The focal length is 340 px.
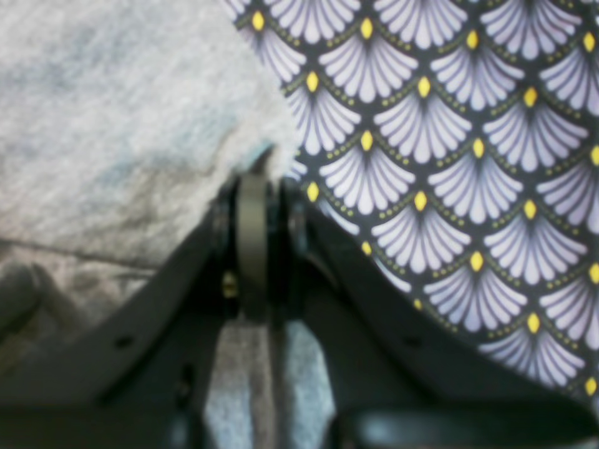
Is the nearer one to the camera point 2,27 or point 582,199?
point 2,27

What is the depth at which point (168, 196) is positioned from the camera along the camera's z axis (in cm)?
11.1

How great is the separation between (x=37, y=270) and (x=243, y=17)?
0.356ft

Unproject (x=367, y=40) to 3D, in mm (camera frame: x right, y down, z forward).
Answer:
(24, -64, 122)

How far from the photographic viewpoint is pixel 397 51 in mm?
122

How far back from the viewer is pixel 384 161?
0.406ft

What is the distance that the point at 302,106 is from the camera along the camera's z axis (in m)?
0.119

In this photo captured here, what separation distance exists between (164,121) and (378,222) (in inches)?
3.20

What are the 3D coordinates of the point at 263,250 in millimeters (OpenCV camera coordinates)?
(-10, 7, 91)

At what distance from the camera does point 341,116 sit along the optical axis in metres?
0.121

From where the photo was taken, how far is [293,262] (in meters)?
0.091

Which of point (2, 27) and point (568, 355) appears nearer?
point (2, 27)

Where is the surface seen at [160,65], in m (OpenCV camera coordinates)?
(-0.047, -0.053, 0.111)

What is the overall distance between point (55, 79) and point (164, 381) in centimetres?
10.4

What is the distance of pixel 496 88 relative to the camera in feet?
0.414

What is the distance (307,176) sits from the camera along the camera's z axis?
0.396 ft

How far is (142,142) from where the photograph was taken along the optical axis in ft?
0.359

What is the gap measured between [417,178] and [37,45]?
134 mm

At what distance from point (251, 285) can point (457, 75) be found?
0.337ft
